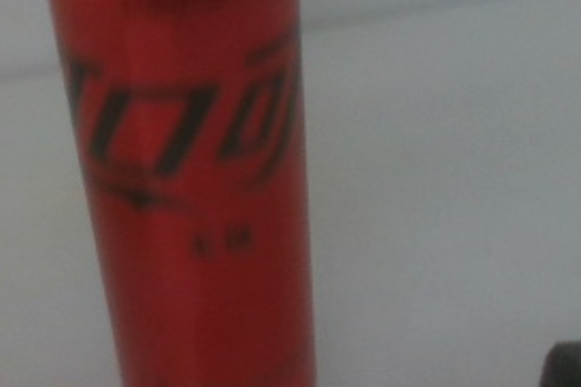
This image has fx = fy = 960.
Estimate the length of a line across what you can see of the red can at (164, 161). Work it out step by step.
True size: about 5.2 cm
Opposite edges: (83, 170), (303, 146)
Size in pixels = sqrt((303 - 83)^2 + (170 - 146)^2) = 221 px
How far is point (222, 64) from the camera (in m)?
0.199
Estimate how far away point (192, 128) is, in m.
0.205
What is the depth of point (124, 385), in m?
0.278
